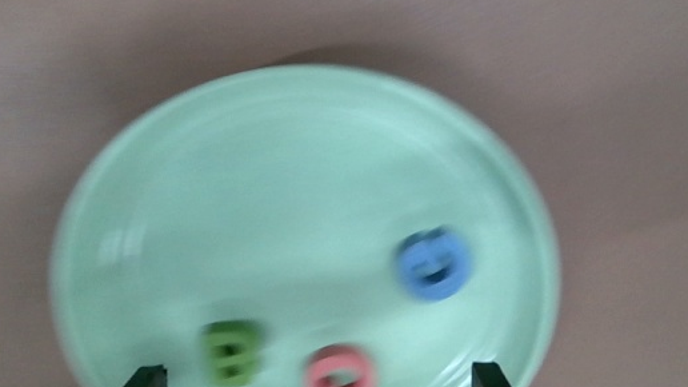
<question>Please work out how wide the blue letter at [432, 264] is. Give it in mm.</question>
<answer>around 31 mm</answer>
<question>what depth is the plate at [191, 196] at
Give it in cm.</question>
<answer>around 21.2 cm</answer>
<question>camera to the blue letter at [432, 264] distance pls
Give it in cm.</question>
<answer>around 22.2 cm</answer>
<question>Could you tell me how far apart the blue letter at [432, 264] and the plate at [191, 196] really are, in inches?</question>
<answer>around 4.1 in</answer>
